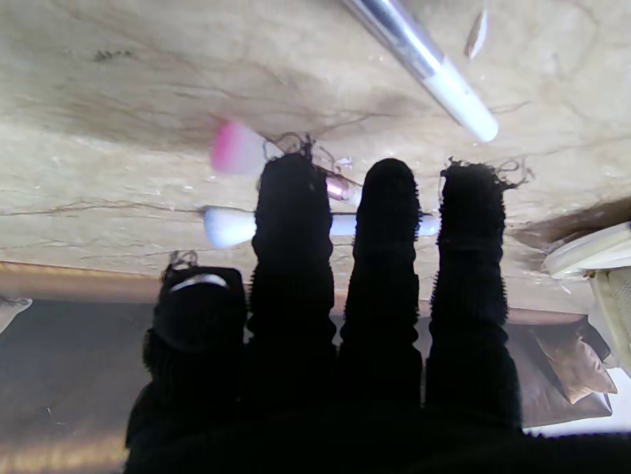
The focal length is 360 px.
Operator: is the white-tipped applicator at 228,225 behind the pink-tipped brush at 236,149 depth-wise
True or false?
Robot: True
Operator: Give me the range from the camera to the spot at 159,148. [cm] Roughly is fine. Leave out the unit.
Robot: 18
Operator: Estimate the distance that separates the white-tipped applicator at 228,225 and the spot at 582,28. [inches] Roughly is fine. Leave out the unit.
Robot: 8
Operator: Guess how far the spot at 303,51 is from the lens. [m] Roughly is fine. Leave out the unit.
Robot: 0.12
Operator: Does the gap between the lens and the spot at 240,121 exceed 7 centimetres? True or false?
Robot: True
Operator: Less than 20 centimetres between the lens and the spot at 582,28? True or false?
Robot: True
